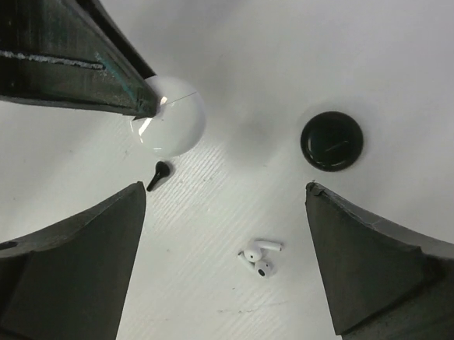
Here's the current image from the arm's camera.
1. The black round disc on the left side of the tool? (Y/N)
N
2. fingertips to the black round disc, forward component along the tool axis only in centimeters? No need to be exact. Write numbers in words.
eight centimetres
3. What's the along-axis gap between the gripper tips and the earbud located at <254, 254> in centimeters? No need to be exact. Write numbers in words.
two centimetres
4. Relative to the hand, does the earbud located at <254, 254> fall on the left or right?
right
